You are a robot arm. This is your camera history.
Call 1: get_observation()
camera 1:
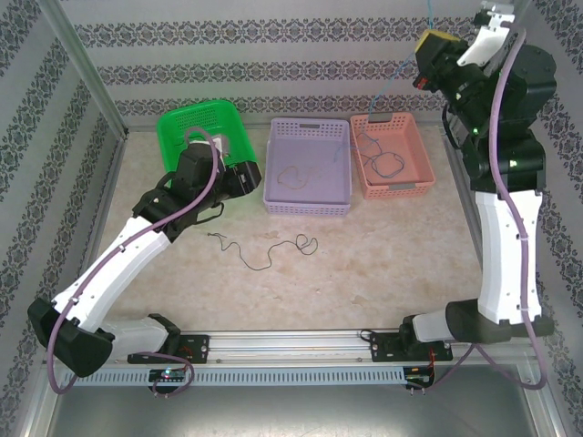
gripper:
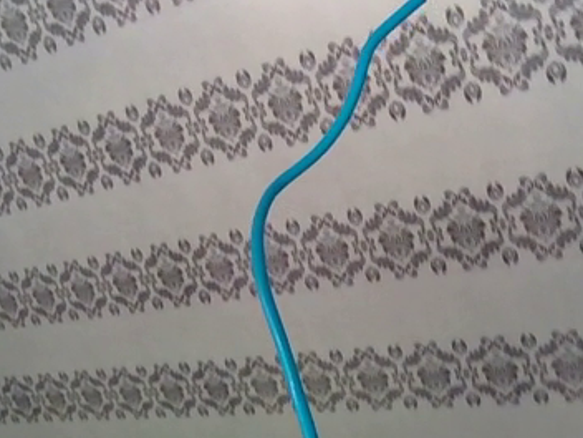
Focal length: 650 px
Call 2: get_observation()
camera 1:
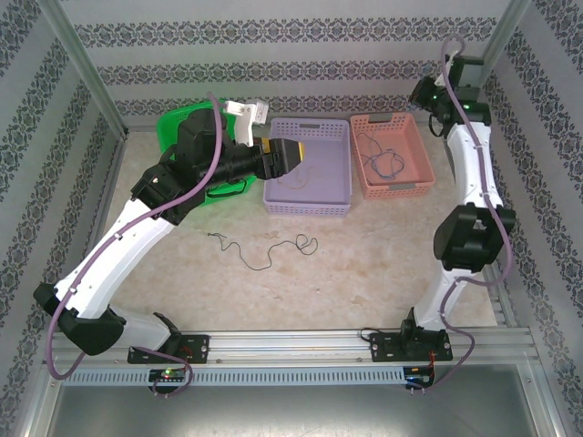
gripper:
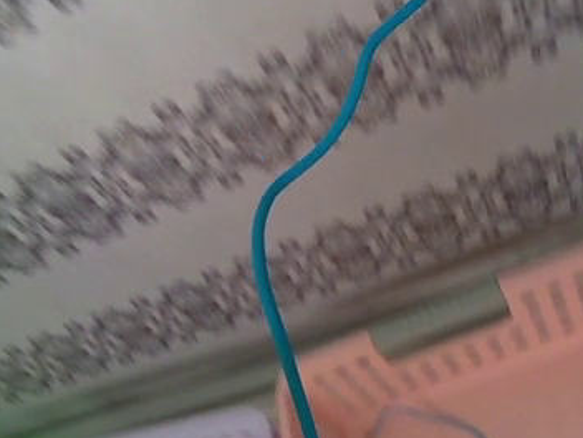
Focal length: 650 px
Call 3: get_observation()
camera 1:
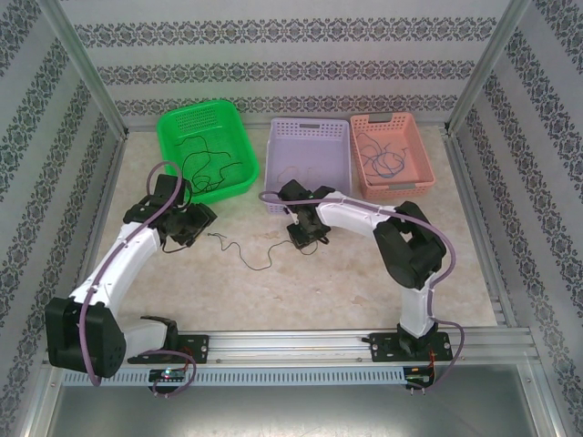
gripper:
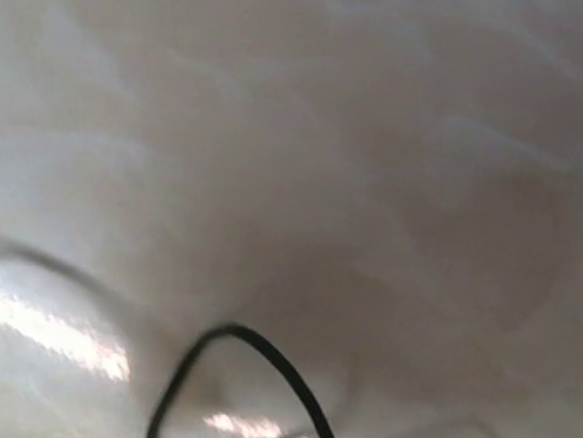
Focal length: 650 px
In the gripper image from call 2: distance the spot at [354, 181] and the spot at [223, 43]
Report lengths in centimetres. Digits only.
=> 12.0
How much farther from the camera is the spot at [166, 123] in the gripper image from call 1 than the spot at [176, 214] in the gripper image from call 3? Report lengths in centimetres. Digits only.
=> 49.2
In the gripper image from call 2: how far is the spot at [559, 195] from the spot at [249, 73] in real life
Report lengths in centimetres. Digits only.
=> 21.6
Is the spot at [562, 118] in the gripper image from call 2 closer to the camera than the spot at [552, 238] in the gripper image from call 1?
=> yes
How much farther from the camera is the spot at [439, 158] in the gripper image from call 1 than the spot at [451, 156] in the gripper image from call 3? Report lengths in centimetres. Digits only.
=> 41.1
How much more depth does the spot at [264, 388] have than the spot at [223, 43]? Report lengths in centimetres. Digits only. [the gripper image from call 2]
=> 20.8
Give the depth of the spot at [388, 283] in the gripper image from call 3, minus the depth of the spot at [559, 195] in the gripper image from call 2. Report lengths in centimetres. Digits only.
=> -30.5
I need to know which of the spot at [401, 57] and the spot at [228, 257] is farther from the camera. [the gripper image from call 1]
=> spot at [228, 257]
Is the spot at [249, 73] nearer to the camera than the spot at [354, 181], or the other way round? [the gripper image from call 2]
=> spot at [249, 73]
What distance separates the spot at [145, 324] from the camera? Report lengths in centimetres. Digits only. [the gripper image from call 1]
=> 69.5
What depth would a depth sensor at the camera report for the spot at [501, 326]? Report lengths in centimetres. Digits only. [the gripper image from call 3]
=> 10.2
